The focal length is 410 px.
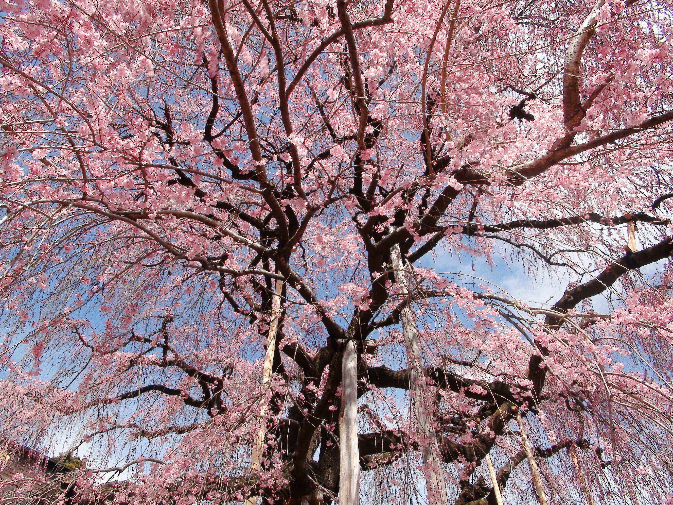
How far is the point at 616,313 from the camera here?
3.40 metres

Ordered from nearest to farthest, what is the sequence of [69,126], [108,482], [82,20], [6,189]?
[6,189] < [82,20] < [69,126] < [108,482]

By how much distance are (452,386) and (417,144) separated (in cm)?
278

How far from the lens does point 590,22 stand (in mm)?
2580

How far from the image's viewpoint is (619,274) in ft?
12.9

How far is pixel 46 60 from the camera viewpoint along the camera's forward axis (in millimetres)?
2588

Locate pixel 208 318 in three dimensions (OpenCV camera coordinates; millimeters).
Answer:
(-1509, 780, 4805)

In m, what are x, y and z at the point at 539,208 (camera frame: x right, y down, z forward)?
(1.89, -0.41, 3.78)

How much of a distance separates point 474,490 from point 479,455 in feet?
3.16

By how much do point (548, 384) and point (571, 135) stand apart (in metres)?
2.65

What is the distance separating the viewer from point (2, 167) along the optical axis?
2.04m

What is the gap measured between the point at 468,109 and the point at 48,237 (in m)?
3.32

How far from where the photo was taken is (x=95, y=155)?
341 cm

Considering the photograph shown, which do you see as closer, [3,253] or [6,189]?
[6,189]

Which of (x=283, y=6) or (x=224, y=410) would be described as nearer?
(x=283, y=6)

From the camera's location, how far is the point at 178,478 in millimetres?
3867

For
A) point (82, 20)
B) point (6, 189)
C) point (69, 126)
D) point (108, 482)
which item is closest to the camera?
point (6, 189)

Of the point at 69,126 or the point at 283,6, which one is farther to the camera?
the point at 69,126

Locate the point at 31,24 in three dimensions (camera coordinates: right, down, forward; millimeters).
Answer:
(-1384, -1036, 1847)

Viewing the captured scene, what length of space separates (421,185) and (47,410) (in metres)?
4.33

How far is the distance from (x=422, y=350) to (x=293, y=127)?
9.65ft

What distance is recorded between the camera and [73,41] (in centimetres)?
278

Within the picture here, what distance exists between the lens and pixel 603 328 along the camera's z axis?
3758 mm
